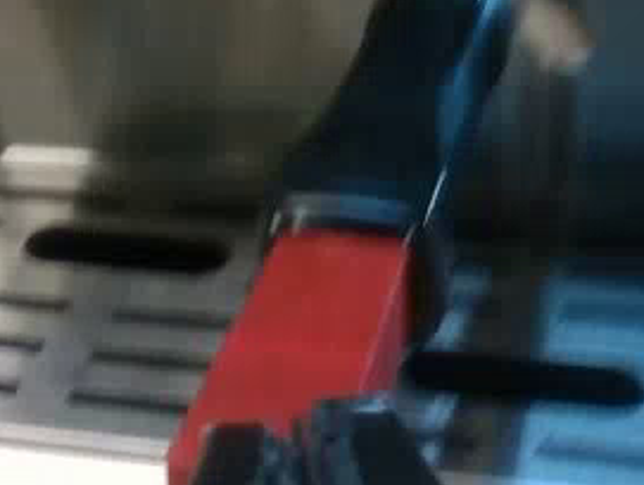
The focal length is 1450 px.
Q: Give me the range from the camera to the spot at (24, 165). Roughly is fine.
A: I'd say 17in.
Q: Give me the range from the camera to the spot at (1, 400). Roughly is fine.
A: I'd say 14in.
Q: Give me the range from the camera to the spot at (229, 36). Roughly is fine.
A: I'd say 16in.
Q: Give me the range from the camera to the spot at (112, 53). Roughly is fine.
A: I'd say 16in.
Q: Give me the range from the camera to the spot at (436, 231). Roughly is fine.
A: I'd say 8in.
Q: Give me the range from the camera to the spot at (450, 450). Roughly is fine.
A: I'd say 13in.
